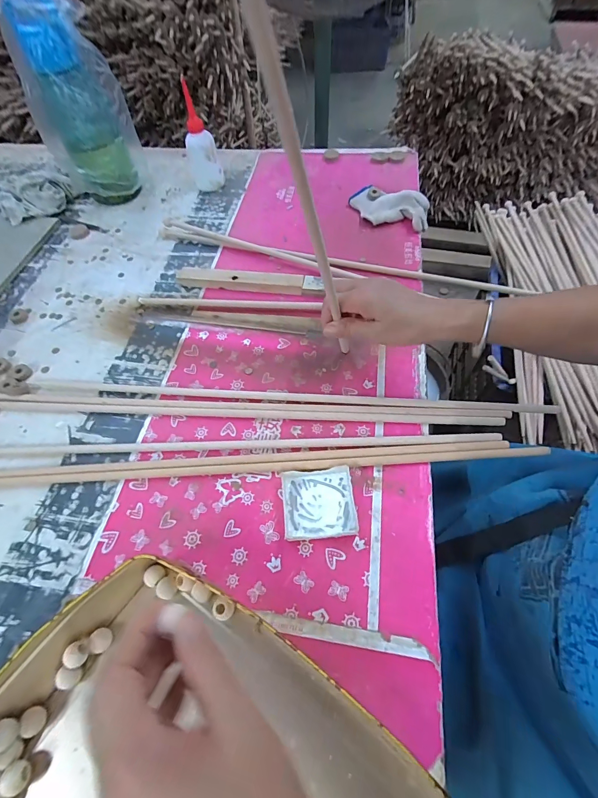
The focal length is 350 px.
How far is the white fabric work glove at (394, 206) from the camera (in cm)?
65.6
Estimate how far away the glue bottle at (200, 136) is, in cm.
68.6
